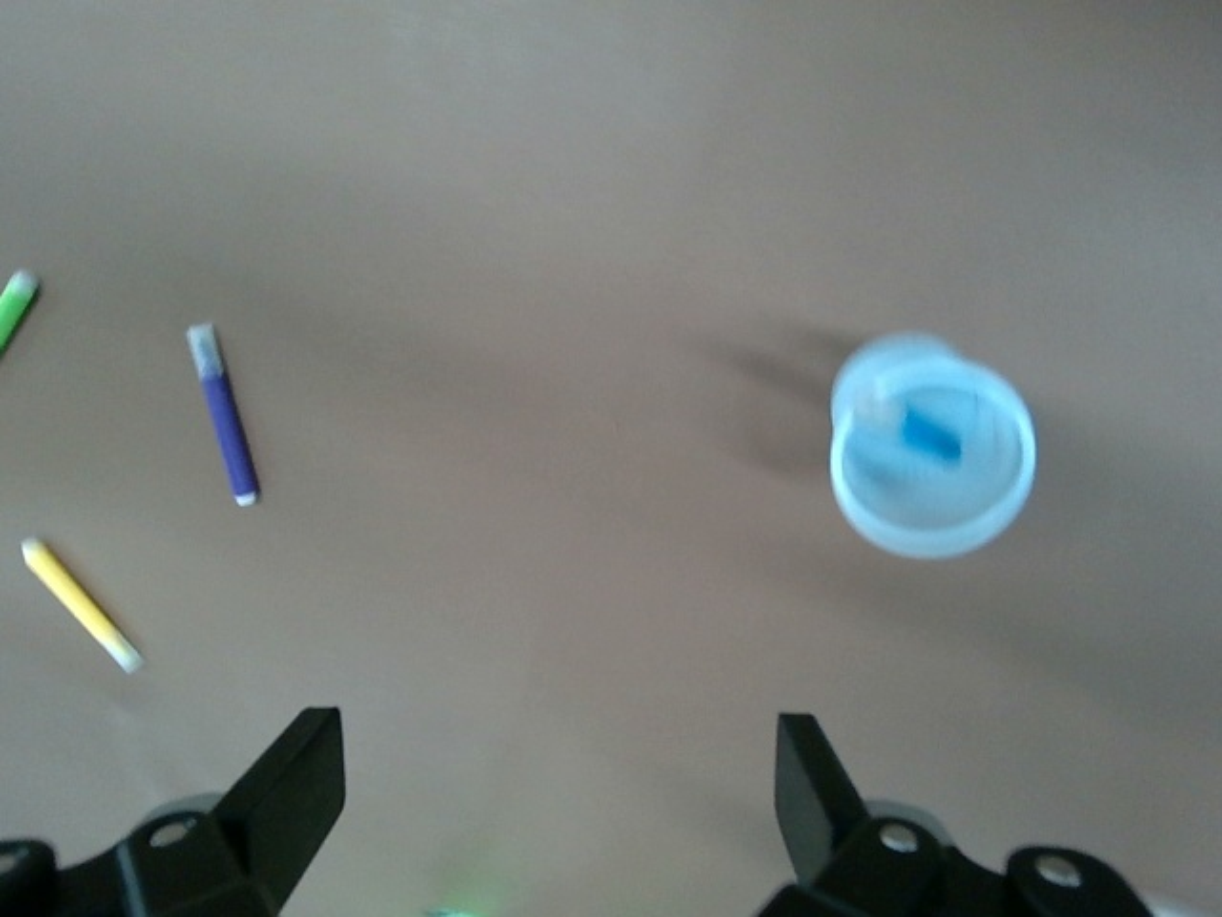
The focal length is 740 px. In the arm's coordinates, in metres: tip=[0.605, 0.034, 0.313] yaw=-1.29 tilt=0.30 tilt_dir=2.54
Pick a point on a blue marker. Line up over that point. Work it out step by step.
Blue marker: at (930, 430)
Going straight down, the gripper lands at: (711, 406)
Gap right in the picture ≈ 0.127 m
Gap up in the picture ≈ -0.006 m
Picture right, in the arm's axes = (cos(yaw), sin(yaw)) = (cos(-1.29), sin(-1.29)) = (0.277, -0.961)
Picture up, in the arm's axes = (-sin(yaw), cos(yaw)) = (0.961, 0.277)
Move = gap right × picture right + gap up × picture up = 0.127 × (0.277, -0.961) + (-0.006) × (0.961, 0.277) = (0.029, -0.124) m
New position = tip + move = (0.605, 0.034) + (0.029, -0.124) = (0.634, -0.090) m
Length of the move = √(0.029² + (-0.124)²) = 0.127 m
Lined up before moving (within 0.02 m)? 0.127 ≥ 0.02, so no
